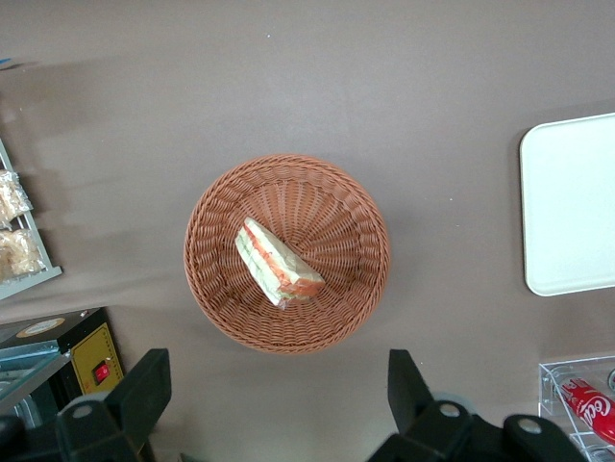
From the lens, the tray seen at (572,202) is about 56 centimeters away.
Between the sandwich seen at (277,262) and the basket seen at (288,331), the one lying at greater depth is the basket.
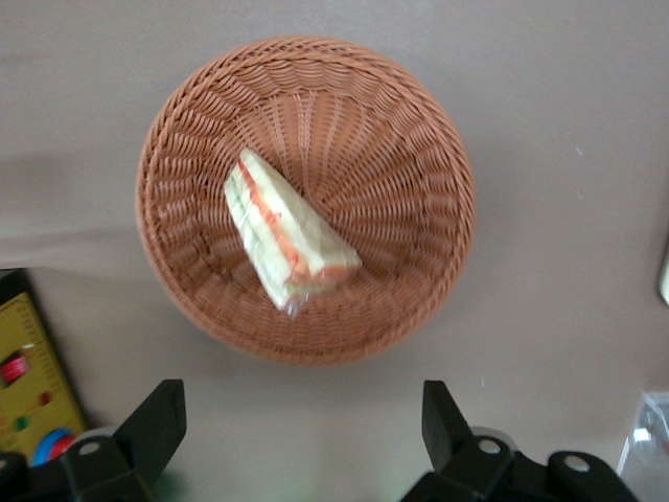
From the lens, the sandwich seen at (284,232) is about 31 centimeters away.
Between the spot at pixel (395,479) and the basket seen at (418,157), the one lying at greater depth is the spot at pixel (395,479).
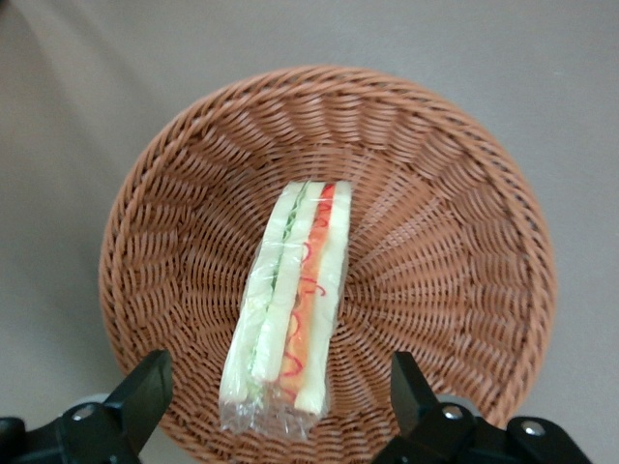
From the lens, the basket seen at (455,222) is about 27 centimeters away.
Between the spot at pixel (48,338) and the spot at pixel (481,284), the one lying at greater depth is the spot at pixel (48,338).
